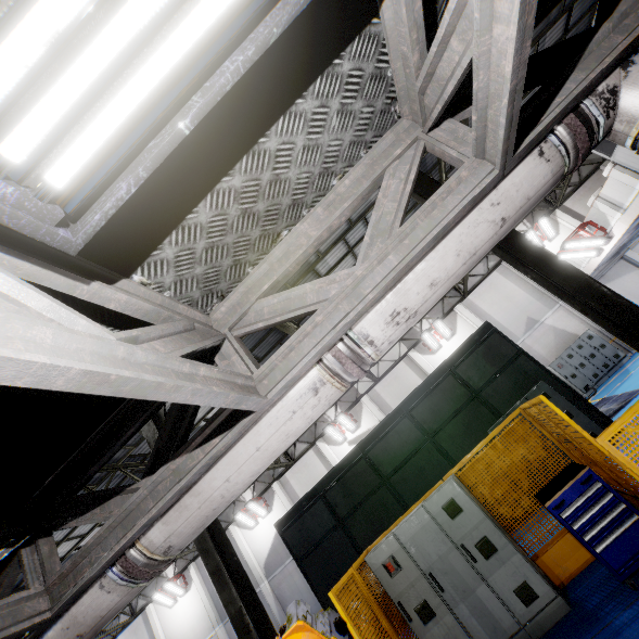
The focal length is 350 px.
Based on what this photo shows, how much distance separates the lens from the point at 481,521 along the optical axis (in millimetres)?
5455

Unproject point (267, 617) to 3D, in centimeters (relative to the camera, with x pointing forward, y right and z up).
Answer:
(625, -93, -539)

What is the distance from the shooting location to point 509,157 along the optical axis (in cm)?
194

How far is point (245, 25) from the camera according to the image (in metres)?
1.15

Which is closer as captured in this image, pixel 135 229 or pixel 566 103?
pixel 135 229

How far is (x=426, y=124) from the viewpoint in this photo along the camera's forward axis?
2183 millimetres

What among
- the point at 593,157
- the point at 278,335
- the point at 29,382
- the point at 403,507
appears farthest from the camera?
the point at 593,157

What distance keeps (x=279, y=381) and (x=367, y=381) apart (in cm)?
2056

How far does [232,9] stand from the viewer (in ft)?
3.75

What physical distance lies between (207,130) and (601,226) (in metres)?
16.4

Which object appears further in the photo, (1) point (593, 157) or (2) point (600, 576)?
(1) point (593, 157)

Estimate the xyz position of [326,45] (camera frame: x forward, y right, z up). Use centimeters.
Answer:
(173, 3, 136)

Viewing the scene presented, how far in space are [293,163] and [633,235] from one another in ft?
71.8

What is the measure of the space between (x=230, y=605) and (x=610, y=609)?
5.80 metres

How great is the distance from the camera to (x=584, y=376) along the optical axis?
56.5ft

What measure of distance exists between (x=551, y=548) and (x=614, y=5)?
6948mm

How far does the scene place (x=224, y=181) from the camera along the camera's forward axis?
1882 mm

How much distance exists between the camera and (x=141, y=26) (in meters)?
1.05

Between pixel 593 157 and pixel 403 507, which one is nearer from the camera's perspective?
pixel 403 507

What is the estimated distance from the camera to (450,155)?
214 centimetres

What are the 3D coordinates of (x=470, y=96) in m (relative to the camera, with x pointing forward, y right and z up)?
(2.25, 0.99, 1.46)

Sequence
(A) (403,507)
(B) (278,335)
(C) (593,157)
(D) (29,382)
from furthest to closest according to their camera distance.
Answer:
(C) (593,157) → (B) (278,335) → (A) (403,507) → (D) (29,382)

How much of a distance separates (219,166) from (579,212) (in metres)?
24.9
